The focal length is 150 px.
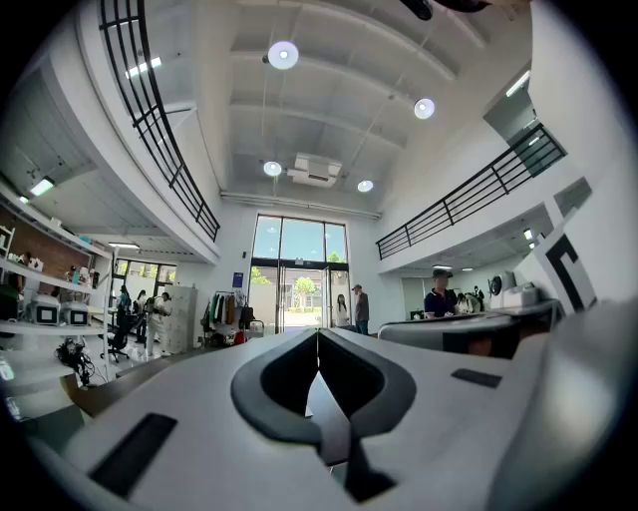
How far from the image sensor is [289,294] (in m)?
4.713

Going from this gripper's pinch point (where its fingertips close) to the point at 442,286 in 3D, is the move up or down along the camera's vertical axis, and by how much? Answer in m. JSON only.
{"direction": "down", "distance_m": 0.297}

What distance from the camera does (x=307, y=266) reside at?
5.068 meters

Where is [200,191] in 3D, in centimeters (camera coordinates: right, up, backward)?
(-295.0, 165.0, -307.4)

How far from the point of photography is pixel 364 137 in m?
3.663

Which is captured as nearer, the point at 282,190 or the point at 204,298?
the point at 204,298

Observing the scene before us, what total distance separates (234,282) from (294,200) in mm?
3292

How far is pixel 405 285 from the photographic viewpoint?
5558mm

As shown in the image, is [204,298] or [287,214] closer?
[204,298]

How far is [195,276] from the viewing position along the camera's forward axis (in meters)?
3.697

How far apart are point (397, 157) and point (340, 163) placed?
7.349 ft

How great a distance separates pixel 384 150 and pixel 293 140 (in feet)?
9.644

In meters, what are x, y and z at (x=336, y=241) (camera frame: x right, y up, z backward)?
(0.720, 0.578, -5.669)

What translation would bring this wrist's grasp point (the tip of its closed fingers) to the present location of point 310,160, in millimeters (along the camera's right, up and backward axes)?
(-207, 2793, -3751)

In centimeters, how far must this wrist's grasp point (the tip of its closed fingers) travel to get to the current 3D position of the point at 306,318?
497.2

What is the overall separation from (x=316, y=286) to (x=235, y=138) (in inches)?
210.93

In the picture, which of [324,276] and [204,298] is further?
[324,276]

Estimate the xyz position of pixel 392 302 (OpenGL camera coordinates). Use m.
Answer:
(2.791, -1.747, -5.152)

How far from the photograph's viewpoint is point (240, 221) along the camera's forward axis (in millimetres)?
4672

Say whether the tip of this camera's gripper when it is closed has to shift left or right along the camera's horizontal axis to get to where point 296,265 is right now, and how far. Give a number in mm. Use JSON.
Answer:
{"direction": "left", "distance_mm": 707}

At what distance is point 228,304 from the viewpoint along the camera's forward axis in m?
3.473

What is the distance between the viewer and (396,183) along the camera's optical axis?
4.737m

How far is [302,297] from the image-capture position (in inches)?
189.79

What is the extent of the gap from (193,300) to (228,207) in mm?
3221

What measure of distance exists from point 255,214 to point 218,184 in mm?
1572
